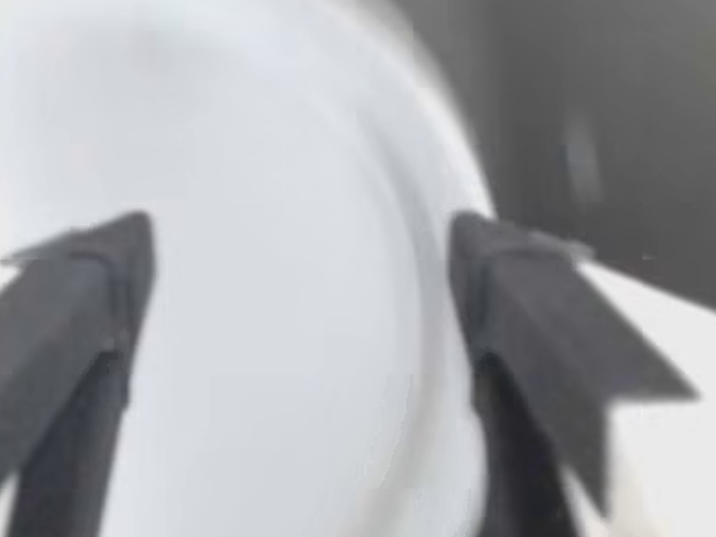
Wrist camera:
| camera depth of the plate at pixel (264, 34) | 0.37 m |
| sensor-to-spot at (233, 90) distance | 0.36 m |
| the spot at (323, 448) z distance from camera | 0.33 m |
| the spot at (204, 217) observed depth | 0.35 m |
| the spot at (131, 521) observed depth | 0.31 m |
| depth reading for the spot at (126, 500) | 0.32 m |
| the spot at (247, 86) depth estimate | 0.36 m |
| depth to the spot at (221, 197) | 0.35 m |
